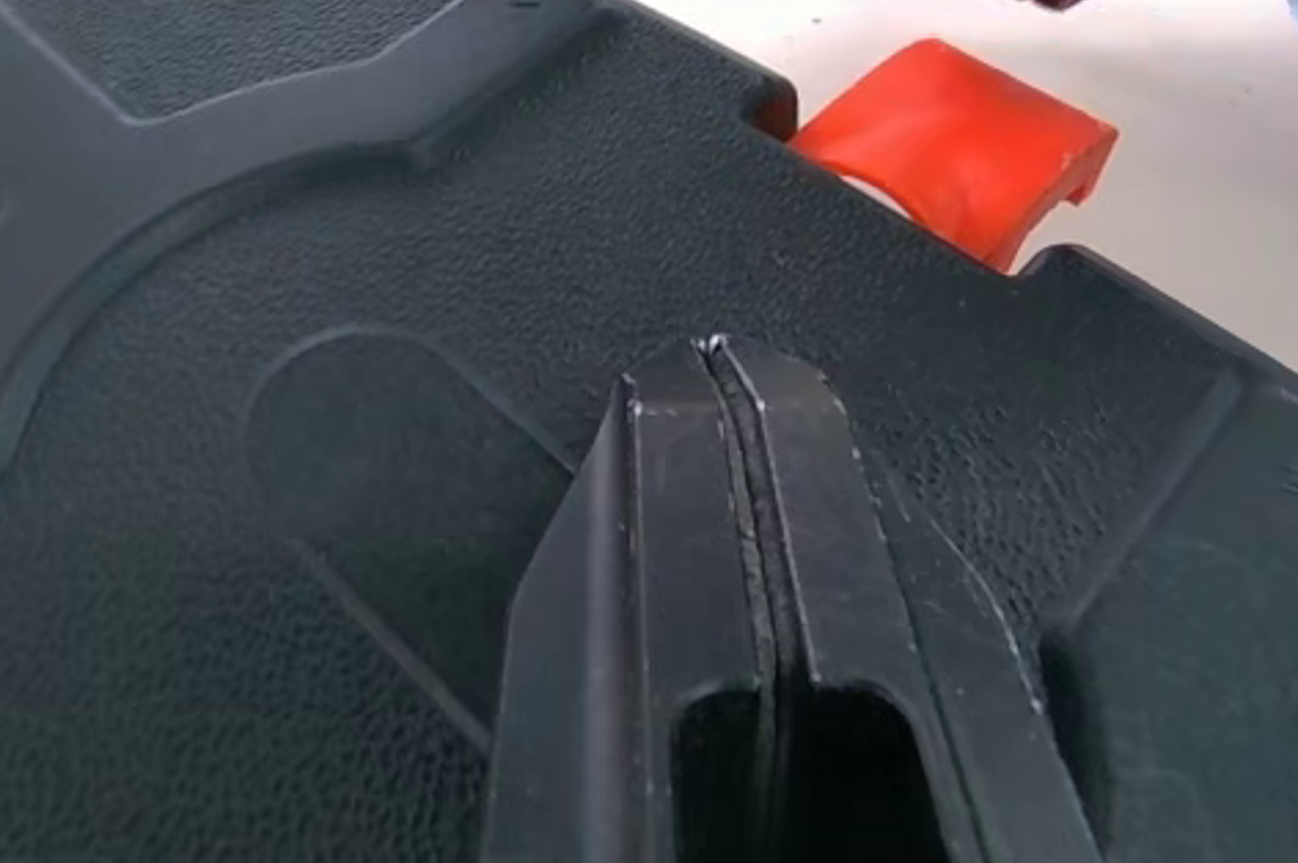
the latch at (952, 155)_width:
1 in.
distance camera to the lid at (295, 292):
4 in.
